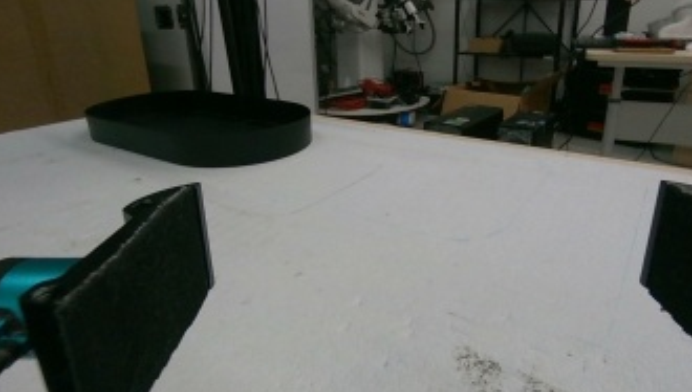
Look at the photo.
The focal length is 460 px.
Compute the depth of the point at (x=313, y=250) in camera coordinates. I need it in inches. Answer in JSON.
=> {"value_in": 10.6}
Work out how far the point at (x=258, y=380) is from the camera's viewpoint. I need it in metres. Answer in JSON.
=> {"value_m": 0.180}
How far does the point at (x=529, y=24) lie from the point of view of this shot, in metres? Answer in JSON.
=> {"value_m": 3.058}
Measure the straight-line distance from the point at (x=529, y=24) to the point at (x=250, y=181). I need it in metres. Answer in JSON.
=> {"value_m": 3.228}
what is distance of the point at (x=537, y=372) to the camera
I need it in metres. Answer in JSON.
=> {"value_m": 0.174}
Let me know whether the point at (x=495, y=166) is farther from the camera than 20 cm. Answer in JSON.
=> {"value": true}
